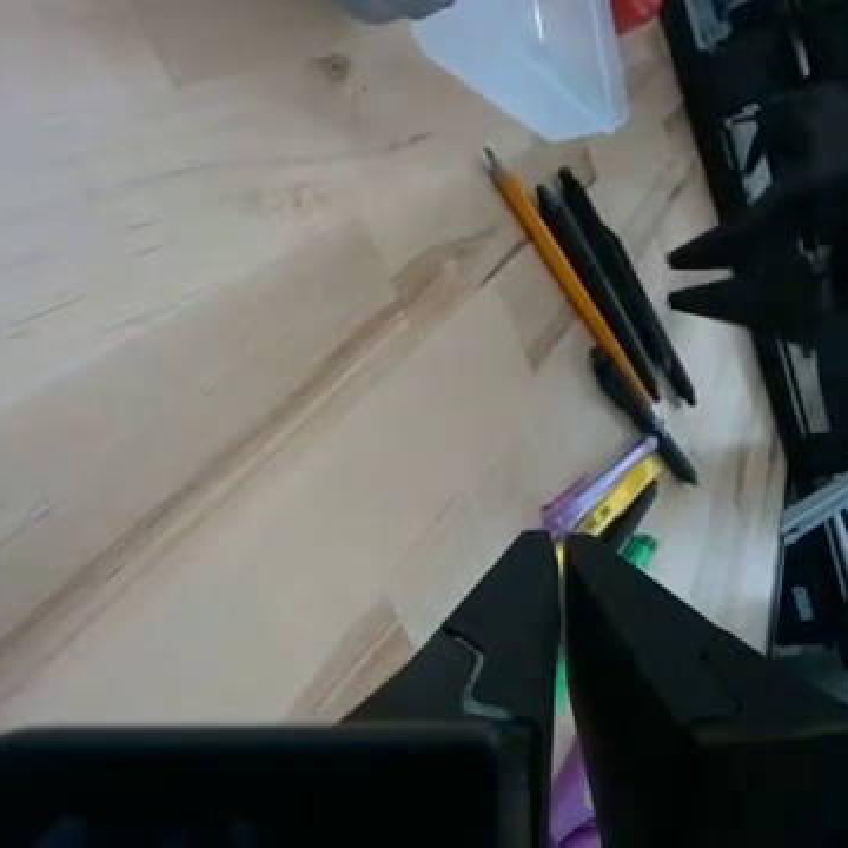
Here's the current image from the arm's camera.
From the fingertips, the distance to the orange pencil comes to 227 mm.
